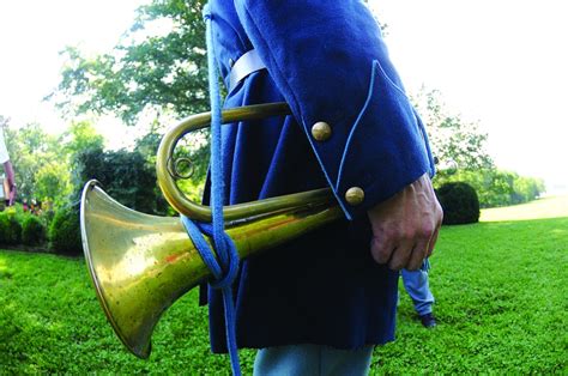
Would the bugle bell make it through a 3 in-wide passage? Yes or no? Answer: No.
Looking at this photo, what's the depth of the bugle bell? Answer: 37.7 in.
